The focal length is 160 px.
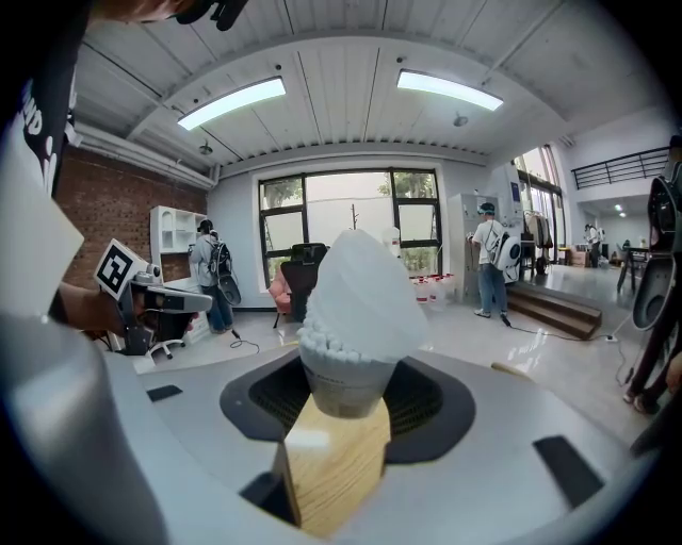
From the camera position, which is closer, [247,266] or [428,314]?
[428,314]

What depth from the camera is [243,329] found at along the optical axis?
84.12 inches

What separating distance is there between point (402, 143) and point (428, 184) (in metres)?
0.99

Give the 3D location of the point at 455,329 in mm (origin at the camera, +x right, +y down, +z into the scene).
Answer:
(1369, 787, 1701)

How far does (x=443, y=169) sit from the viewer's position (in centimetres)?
251.7

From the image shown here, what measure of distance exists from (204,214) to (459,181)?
515.4 cm

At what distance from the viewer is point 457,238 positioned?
237.5 centimetres

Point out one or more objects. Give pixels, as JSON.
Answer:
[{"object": "white domed lid", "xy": [358, 281]}, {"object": "cotton swab container", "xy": [356, 318]}]

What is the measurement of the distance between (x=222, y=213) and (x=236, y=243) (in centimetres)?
71.4

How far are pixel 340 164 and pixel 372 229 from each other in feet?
4.45

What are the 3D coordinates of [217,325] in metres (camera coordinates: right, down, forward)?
(-1.896, 0.873, 1.935)

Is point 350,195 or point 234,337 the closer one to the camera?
point 234,337

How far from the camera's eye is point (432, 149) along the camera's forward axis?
2366 mm

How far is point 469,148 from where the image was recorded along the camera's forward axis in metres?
2.23

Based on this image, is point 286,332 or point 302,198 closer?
point 286,332

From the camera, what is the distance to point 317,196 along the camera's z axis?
292.8 centimetres

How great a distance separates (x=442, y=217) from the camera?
2782 millimetres

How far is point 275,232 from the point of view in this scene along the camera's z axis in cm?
299.0
